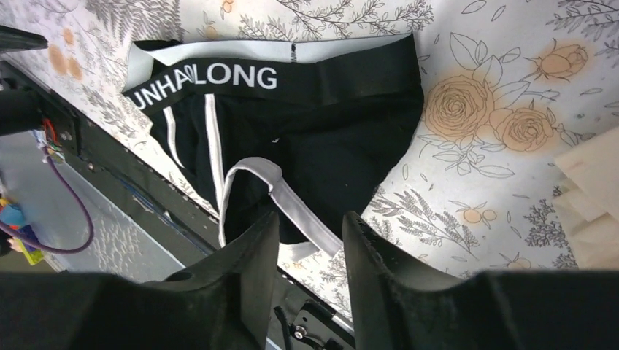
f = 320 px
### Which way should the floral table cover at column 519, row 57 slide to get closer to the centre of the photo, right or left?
Left.

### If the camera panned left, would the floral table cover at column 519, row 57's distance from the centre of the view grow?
Yes.

